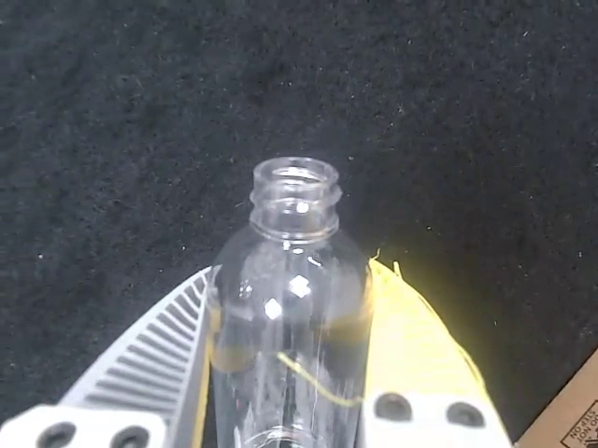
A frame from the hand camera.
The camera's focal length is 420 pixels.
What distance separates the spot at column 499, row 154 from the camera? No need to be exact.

~0.17 m

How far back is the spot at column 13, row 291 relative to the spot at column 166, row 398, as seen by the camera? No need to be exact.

~0.07 m

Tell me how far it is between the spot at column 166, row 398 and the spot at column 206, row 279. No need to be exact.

~0.04 m

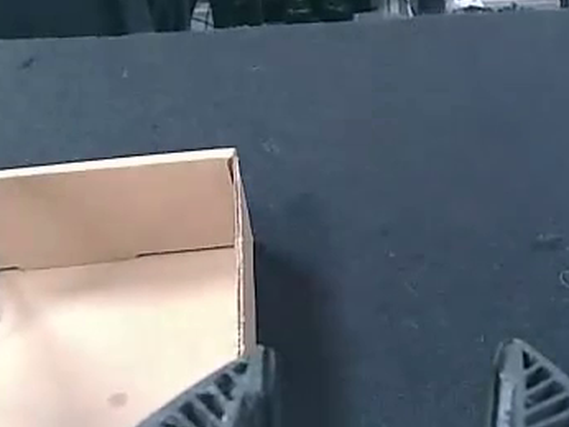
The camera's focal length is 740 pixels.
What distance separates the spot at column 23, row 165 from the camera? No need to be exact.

~0.35 m

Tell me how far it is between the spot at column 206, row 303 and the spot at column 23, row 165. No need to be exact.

~0.13 m

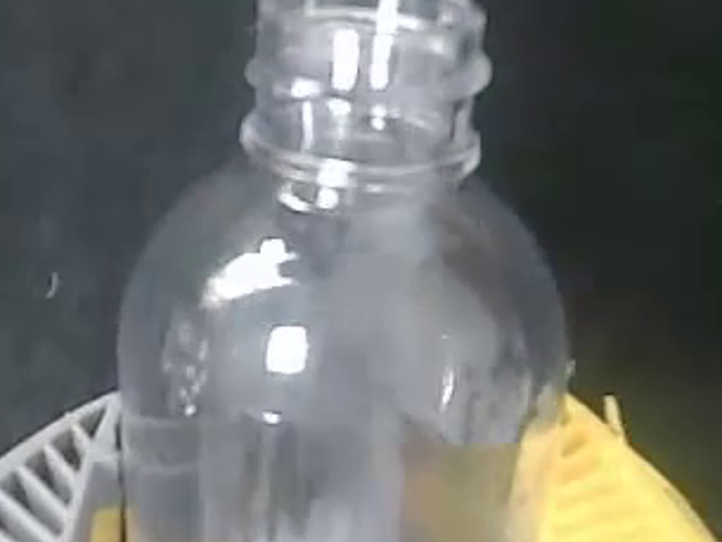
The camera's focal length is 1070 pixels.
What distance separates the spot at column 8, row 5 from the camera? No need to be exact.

~0.14 m

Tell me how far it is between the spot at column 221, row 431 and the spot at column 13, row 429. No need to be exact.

~0.07 m

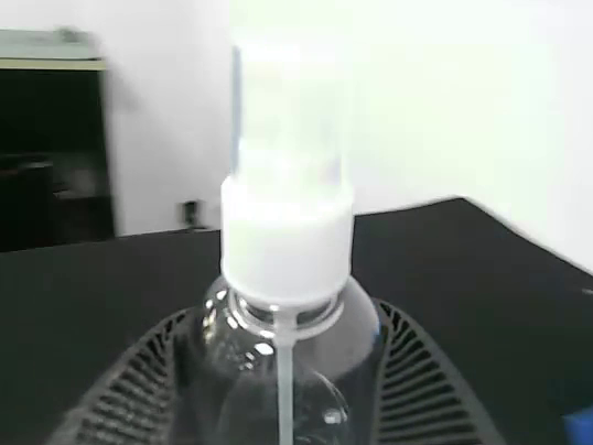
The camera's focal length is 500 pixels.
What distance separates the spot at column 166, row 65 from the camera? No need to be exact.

~1.43 m

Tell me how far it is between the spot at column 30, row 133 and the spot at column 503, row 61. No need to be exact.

~1.21 m

